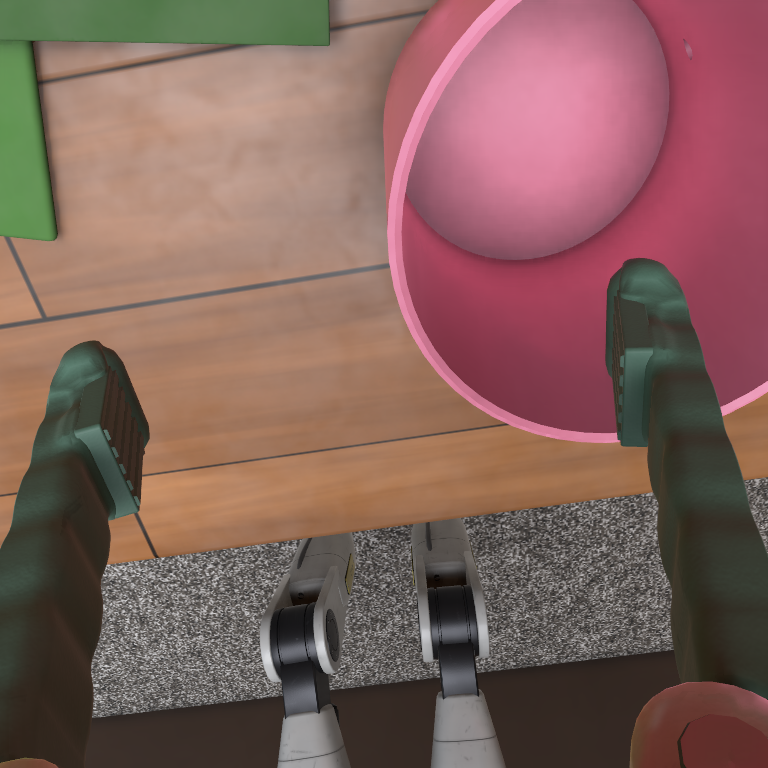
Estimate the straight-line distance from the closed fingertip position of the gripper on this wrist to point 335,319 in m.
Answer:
0.21

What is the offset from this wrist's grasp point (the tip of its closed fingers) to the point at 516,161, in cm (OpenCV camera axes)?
(7.3, -10.6, 16.0)

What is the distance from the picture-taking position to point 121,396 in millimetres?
165

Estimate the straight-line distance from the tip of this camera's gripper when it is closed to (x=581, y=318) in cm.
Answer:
15.4

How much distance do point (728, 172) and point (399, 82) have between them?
0.14 meters

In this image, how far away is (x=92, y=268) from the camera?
14.48 inches

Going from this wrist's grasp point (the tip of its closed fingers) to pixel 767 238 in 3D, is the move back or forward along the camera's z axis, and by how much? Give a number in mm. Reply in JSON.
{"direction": "forward", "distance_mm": 67}

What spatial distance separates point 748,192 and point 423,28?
0.475ft

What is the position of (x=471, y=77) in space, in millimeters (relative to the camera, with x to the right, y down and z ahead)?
(42, -148, 316)

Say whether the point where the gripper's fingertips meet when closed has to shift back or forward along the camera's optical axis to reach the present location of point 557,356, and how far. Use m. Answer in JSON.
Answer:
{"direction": "forward", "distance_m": 0.093}

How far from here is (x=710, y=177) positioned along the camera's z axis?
287 millimetres

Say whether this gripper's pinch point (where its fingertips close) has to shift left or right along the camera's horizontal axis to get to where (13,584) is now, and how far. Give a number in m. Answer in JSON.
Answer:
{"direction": "left", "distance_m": 0.054}

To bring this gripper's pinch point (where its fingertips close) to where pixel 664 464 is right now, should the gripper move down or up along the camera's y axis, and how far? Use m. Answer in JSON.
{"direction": "down", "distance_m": 0.022}

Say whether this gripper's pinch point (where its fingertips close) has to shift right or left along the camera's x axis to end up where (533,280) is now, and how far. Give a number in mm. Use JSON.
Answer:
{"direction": "right", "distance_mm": 82}

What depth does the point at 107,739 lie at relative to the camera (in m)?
1.74

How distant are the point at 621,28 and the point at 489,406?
0.21 metres

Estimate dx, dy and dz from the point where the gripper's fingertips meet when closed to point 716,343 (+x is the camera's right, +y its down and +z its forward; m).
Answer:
(0.127, -0.007, 0.065)

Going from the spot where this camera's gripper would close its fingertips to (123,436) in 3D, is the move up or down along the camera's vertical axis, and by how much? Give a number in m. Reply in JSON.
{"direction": "down", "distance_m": 0.021}

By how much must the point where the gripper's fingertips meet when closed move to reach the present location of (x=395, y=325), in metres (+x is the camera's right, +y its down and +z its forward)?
(0.012, -0.026, 0.213)

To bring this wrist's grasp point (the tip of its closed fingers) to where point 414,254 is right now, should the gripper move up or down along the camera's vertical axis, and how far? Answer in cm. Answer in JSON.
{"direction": "up", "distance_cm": 4.4}
